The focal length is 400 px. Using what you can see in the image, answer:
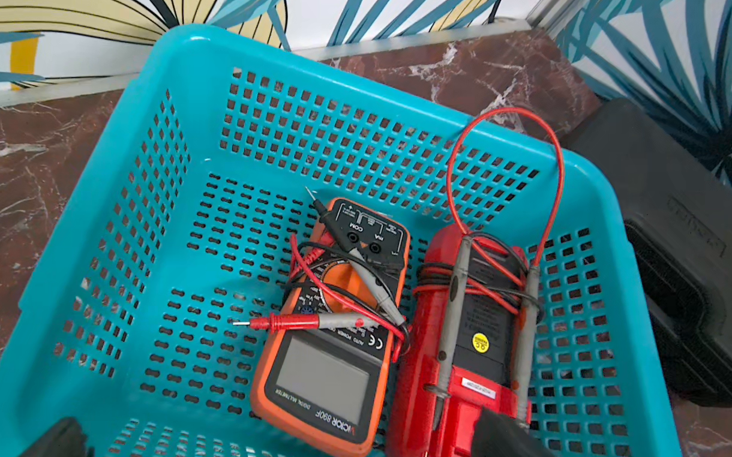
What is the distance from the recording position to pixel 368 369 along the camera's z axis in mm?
277

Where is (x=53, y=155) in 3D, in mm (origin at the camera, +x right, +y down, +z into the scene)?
(-254, -55, 281)

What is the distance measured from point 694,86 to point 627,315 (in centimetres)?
40.7

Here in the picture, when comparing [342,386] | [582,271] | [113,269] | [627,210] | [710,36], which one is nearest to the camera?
[113,269]

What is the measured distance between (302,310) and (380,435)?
107mm

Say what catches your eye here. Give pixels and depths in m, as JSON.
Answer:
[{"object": "basket", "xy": [205, 44], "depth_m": 0.255}, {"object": "red multimeter", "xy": [441, 425], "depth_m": 0.279}, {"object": "orange multimeter", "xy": [323, 382], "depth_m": 0.262}]

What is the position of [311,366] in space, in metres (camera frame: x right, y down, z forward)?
(-0.037, 0.082, 0.263)

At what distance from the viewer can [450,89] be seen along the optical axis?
50.2 centimetres

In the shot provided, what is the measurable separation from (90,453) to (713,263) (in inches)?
19.77

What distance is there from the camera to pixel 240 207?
1.079ft

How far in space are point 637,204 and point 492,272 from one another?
0.182 metres

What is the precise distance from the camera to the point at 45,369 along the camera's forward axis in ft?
0.536

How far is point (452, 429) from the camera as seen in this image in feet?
0.929

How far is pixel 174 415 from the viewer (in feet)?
0.822

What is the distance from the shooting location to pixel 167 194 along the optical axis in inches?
10.91

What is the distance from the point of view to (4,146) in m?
0.267

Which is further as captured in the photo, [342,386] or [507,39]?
[507,39]

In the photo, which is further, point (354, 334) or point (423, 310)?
point (423, 310)
